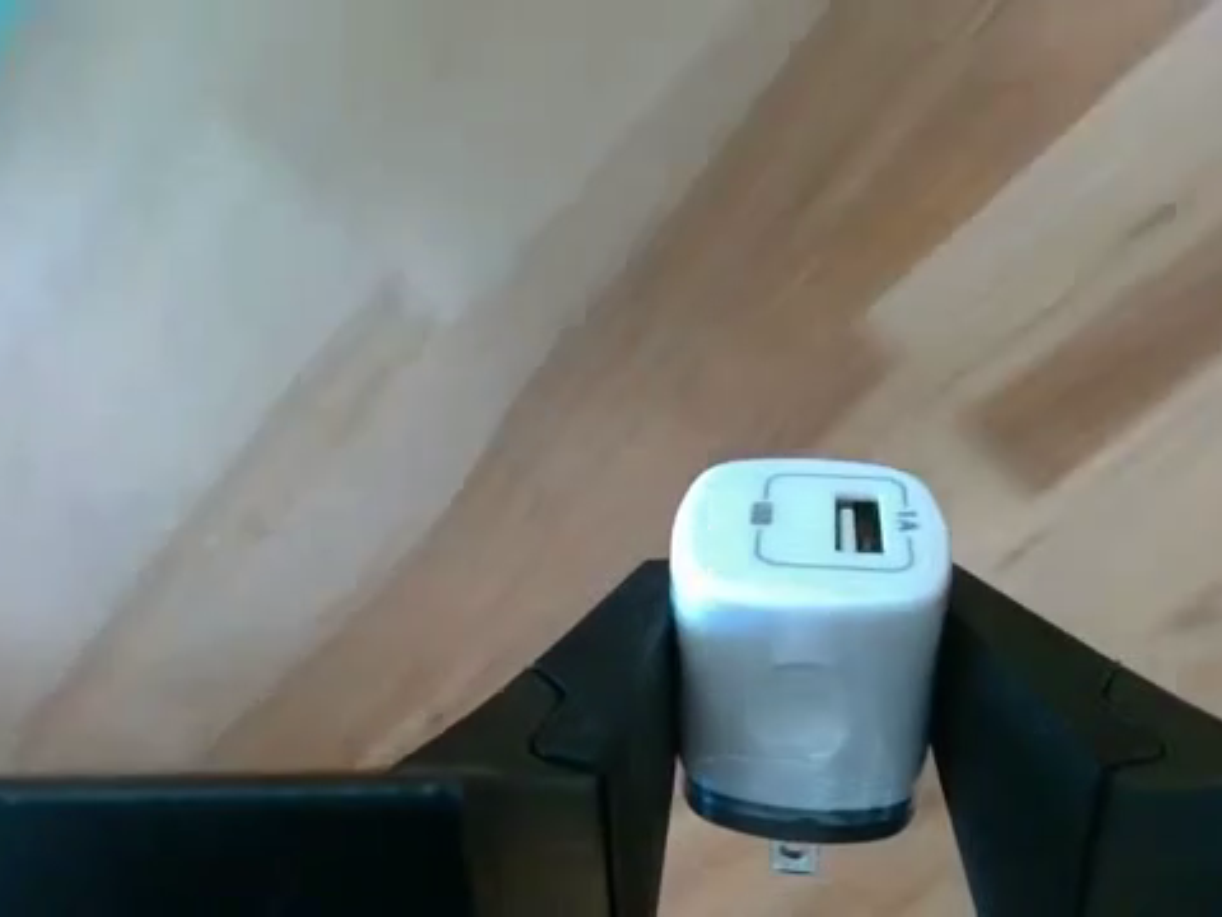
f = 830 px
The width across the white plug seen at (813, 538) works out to 27 mm.
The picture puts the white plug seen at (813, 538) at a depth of 88 mm.
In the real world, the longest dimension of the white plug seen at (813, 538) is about 43 mm.
